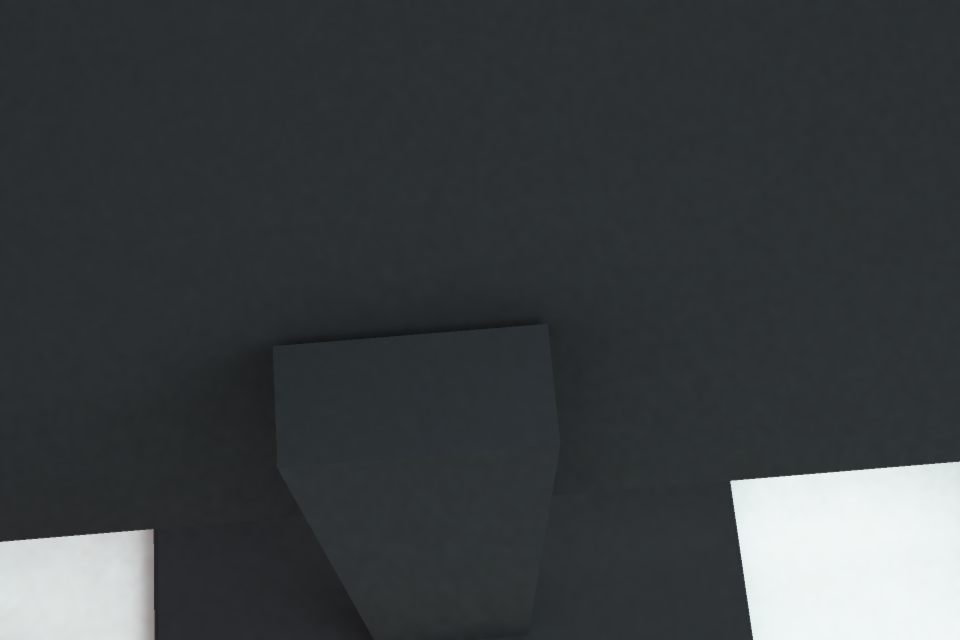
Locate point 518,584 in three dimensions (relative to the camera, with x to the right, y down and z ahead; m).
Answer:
(0.011, 0.078, 0.432)

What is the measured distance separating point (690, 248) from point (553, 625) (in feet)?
0.990

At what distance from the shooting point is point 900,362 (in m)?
0.344

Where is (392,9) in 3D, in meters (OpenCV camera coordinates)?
(-0.011, -0.039, 0.182)

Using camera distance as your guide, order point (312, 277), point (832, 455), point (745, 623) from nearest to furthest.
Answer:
point (312, 277)
point (832, 455)
point (745, 623)

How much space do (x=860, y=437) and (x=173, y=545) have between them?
0.880ft

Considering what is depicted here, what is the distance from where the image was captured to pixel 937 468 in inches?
22.39

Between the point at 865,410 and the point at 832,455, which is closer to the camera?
the point at 865,410

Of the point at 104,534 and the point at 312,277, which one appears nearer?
the point at 312,277

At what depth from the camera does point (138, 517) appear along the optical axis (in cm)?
42.6

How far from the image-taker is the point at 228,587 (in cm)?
54.5

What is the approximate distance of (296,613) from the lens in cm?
54.2

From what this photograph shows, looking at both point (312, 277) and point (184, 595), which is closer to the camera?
point (312, 277)

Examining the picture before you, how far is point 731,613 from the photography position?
0.541 meters

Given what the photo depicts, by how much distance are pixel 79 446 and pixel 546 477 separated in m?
0.119

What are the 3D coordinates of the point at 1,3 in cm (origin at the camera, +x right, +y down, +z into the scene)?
(-5.7, -3.8, 17.4)

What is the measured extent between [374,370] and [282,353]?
19 millimetres

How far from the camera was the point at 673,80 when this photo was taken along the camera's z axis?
0.675ft

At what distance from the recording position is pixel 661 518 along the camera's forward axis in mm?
553

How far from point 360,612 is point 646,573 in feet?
0.438

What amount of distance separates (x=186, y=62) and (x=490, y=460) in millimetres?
125

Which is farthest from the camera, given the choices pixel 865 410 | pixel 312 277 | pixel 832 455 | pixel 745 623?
pixel 745 623

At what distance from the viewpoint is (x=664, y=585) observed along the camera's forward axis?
54.4 cm
